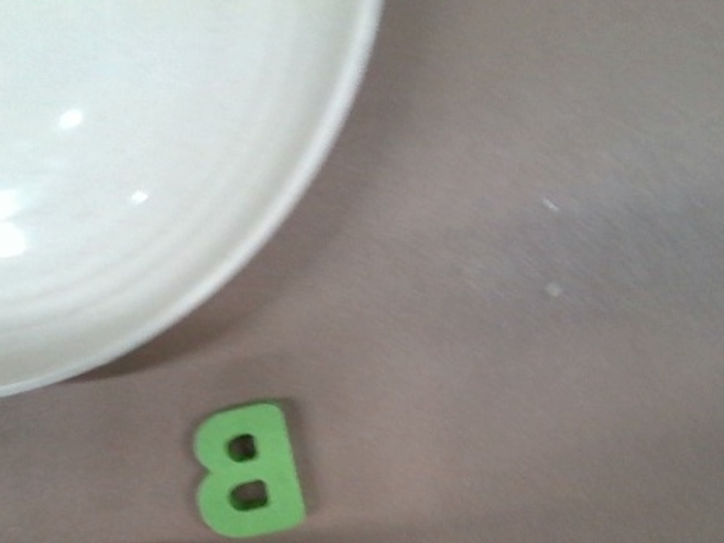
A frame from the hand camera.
For the green letter at (249, 491), is its width over 1 centimetre? Reply YES or NO.
YES
How far away does the green letter at (249, 491) sit from the point where this was shot in cm?
16.5
